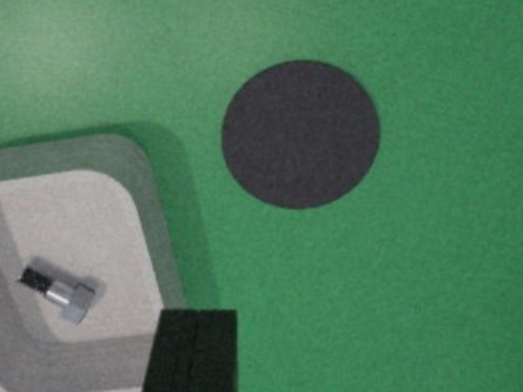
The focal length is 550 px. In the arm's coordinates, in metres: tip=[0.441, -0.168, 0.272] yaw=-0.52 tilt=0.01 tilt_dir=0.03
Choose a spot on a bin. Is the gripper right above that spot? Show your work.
Bin: at (62, 251)
Where the gripper would land: (234, 46)
Gap right in the image ≈ -0.126 m
Gap up in the image ≈ -0.147 m
Image right, in the arm's axes = (cos(yaw), sin(yaw)) = (cos(-0.52), sin(-0.52)) = (0.868, -0.497)
Image up, in the arm's axes = (-sin(yaw), cos(yaw)) = (0.497, 0.868)
Move = gap right × image right + gap up × image up = -0.126 × (0.868, -0.497) + (-0.147) × (0.497, 0.868) = (-0.182, -0.065) m
New position = tip + move = (0.441, -0.168) + (-0.182, -0.065) = (0.259, -0.233) m
Length of the move = √((-0.182)² + (-0.065)²) = 0.193 m
Lined up (within 0.02 m)? 0.193 ≥ 0.02, so no
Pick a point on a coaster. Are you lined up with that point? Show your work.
Coaster: at (300, 135)
Where the gripper would land: (234, 46)
Gap right in the image ≈ 0.042 m
Gap up in the image ≈ -0.058 m
Image right, in the arm's axes = (cos(yaw), sin(yaw)) = (cos(-0.52), sin(-0.52)) = (0.868, -0.497)
Image up, in the arm's axes = (-sin(yaw), cos(yaw)) = (0.497, 0.868)
Move = gap right × image right + gap up × image up = 0.042 × (0.868, -0.497) + (-0.058) × (0.497, 0.868) = (0.008, -0.071) m
New position = tip + move = (0.441, -0.168) + (0.008, -0.071) = (0.449, -0.239) m
Length of the move = √(0.008² + (-0.071)²) = 0.071 m
Lined up (within 0.02 m)? 0.071 ≥ 0.02, so no
